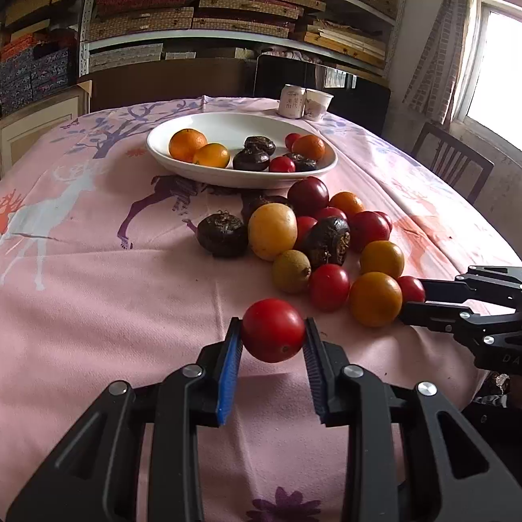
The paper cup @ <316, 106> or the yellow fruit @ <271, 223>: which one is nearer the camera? the yellow fruit
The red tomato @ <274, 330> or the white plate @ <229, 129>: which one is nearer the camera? the red tomato
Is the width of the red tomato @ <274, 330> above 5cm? no
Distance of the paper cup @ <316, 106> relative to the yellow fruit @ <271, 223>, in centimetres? 54.9cm
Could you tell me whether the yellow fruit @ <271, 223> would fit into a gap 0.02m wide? no
